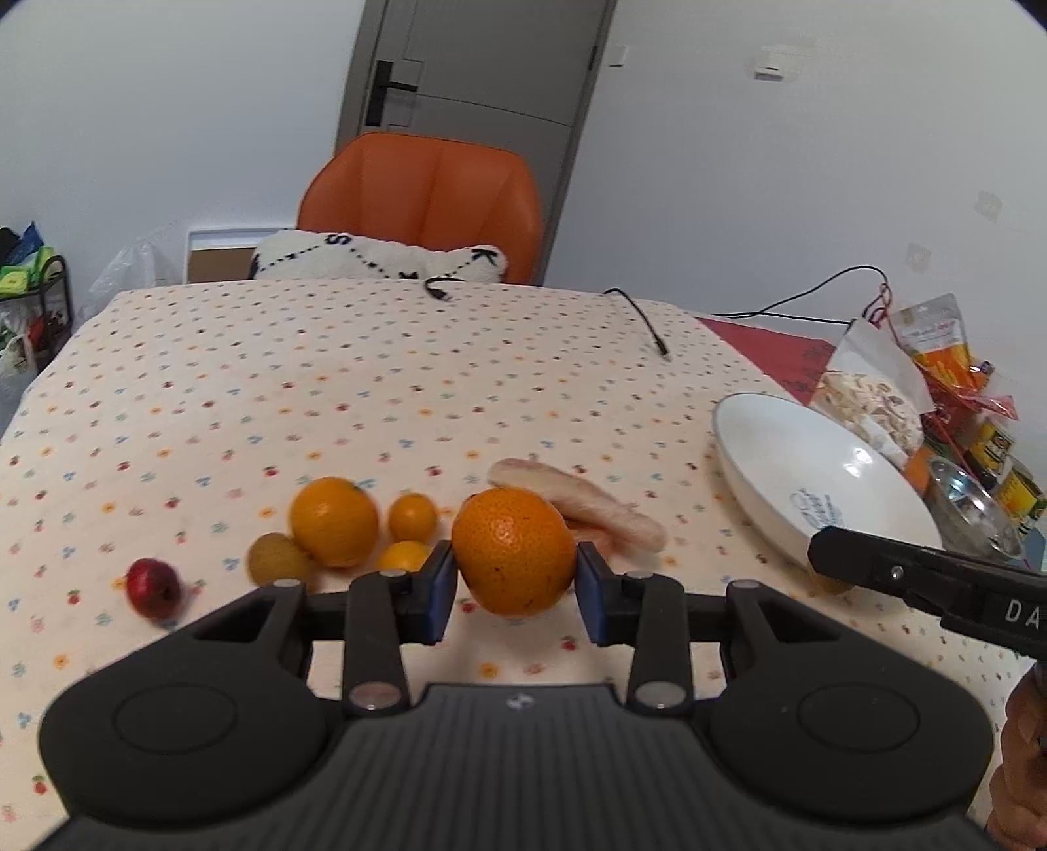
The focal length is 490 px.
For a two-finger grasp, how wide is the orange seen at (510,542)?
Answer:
around 3.3 cm
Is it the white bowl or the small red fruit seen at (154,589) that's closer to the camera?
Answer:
the small red fruit
